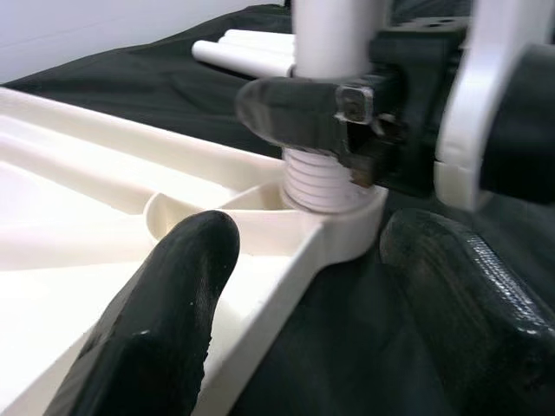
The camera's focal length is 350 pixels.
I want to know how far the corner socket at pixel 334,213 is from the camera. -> I'd say 16.4 centimeters.
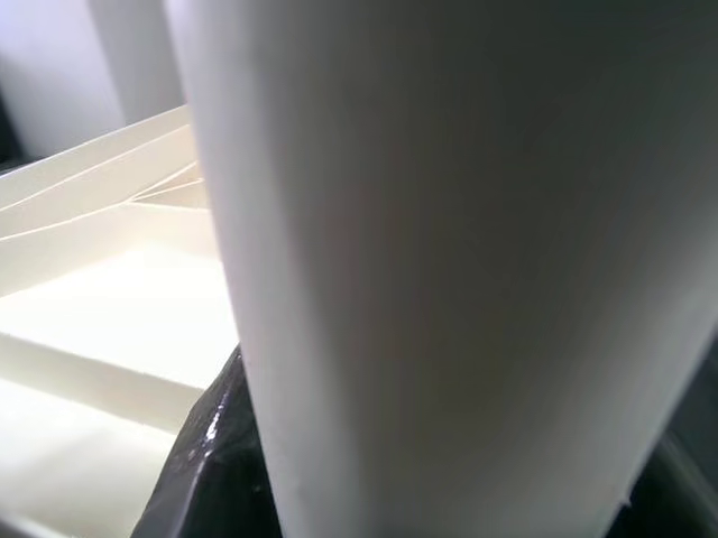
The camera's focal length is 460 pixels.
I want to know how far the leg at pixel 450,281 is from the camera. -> I'd say 5.0 centimeters.
